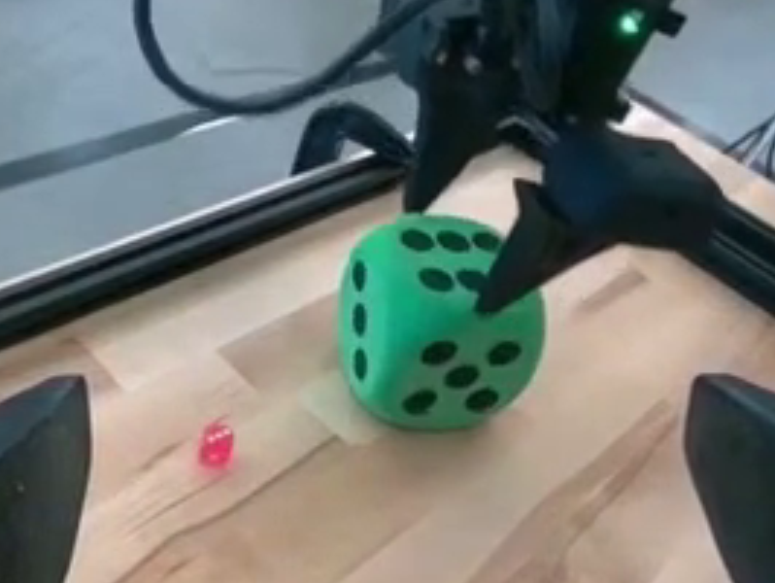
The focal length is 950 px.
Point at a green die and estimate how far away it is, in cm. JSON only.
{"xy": [435, 357], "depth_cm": 43.2}
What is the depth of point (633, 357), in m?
0.551
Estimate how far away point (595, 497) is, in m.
0.458
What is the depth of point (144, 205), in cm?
195.0
